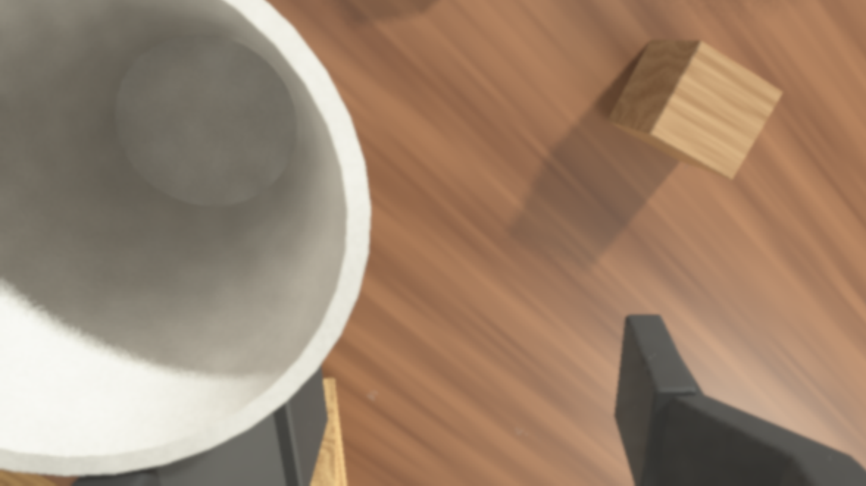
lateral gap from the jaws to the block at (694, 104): 59 millimetres to the right
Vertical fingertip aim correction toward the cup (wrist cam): up
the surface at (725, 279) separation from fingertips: 123 millimetres
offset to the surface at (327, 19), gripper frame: 37 millimetres to the left, 59 millimetres up and 72 millimetres forward
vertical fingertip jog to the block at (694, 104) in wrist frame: 39 millimetres up
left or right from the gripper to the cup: left
